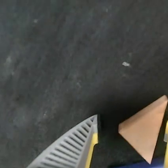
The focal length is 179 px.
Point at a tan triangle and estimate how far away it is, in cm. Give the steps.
Pixel: (145, 126)
Edges: (125, 120), (159, 130)
Size in the image = sqrt((159 - 125)**2 + (130 - 120)**2) = 35 px
Real size ~ 2.2 cm
Depth = focal length * real size / size in the image = 179 * 2.2 / 35 = 11.3 cm
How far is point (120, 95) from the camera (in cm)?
10.8
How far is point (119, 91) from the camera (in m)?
0.11
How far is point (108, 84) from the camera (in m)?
0.10
